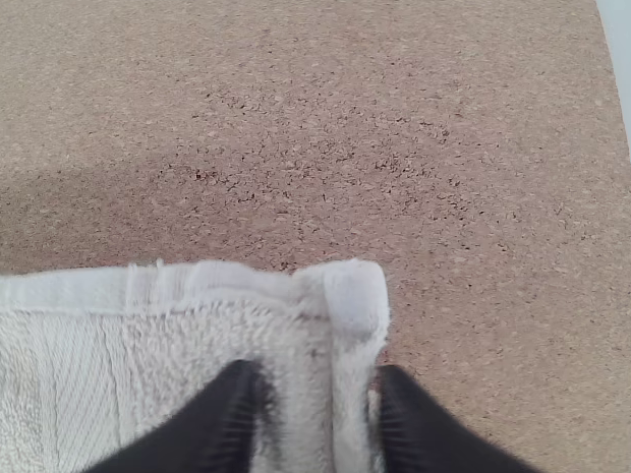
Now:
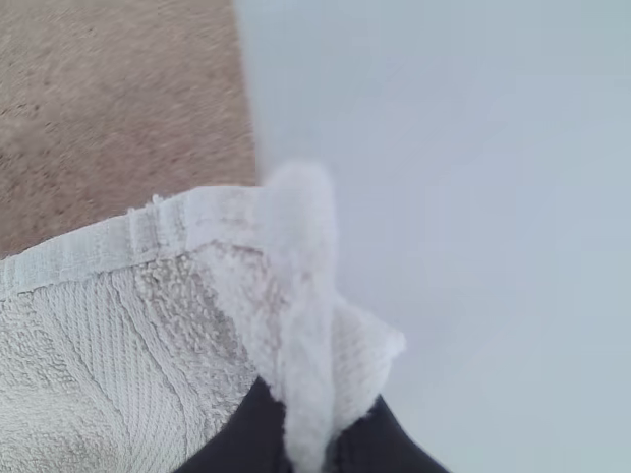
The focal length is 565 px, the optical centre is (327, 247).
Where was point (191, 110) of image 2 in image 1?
[603, 201]
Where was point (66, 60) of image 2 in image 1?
[489, 104]
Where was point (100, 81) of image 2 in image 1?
[525, 141]
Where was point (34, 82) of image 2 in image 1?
[448, 108]
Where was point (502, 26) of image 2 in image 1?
out of view
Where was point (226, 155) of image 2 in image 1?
[624, 248]
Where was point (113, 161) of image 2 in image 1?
[532, 219]
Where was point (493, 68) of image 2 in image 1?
out of view
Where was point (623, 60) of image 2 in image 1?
out of view
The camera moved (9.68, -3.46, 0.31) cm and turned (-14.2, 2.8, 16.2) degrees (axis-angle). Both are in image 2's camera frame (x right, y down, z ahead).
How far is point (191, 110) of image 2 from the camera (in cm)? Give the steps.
Same point in image 1: (603, 201)
Lens distortion: too large to triangulate
Depth by eye: about 13.6 cm
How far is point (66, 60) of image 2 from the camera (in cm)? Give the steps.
Same point in image 1: (489, 104)
Lens distortion: too large to triangulate
Depth by eye: about 13.7 cm
